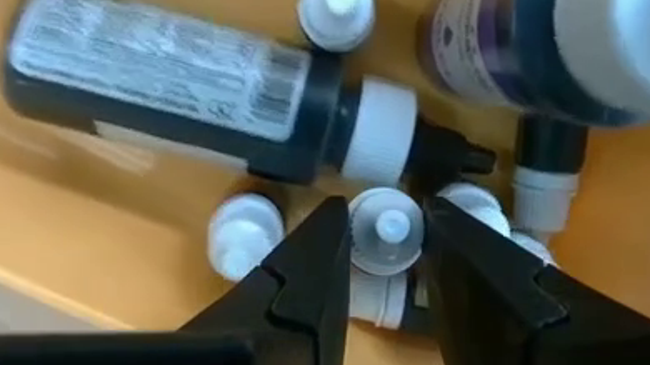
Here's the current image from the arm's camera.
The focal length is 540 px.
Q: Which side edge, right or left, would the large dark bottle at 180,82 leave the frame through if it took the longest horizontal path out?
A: Right
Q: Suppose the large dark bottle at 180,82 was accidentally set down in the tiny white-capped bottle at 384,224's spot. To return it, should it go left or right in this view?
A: Left
